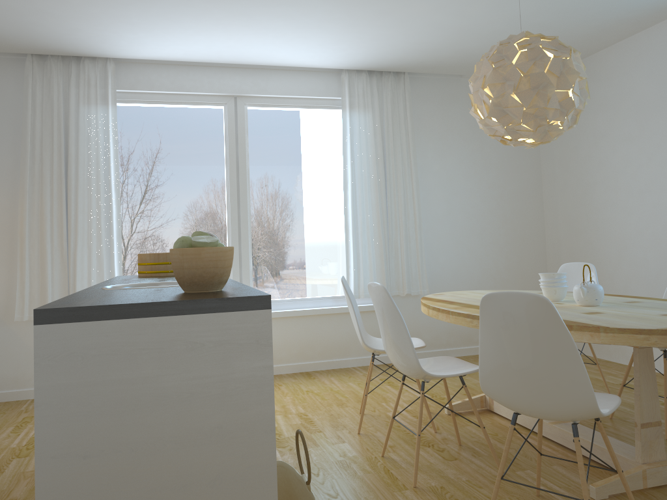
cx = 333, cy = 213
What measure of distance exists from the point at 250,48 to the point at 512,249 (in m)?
3.16

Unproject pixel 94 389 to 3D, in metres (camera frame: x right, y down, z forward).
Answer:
(-0.61, 0.45, 1.47)

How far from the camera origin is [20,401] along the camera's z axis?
174 inches

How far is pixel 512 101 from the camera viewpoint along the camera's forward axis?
2.96 meters

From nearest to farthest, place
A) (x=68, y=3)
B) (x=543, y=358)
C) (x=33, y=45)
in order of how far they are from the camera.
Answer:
(x=543, y=358), (x=68, y=3), (x=33, y=45)

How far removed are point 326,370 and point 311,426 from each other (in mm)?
1605

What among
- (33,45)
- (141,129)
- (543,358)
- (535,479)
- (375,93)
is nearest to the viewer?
(543,358)

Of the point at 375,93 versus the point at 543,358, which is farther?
the point at 375,93

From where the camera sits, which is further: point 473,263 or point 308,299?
point 473,263

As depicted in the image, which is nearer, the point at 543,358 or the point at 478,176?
the point at 543,358

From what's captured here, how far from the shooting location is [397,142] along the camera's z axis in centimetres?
539

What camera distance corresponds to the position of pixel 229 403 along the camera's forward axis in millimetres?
1557

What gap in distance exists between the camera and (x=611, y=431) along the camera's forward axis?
318 centimetres

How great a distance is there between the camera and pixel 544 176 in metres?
5.83

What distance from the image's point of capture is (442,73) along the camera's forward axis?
5.51 metres

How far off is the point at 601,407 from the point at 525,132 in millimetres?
1498

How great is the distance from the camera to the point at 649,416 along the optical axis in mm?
2501

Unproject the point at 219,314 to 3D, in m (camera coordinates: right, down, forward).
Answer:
(-0.31, 0.27, 1.57)

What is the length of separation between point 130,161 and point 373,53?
2.25 meters

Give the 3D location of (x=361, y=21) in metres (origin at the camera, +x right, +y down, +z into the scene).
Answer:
(0.21, -1.39, 4.18)

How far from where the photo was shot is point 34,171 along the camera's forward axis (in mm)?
4538

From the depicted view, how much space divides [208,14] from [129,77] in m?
1.26

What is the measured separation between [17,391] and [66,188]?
1611 mm
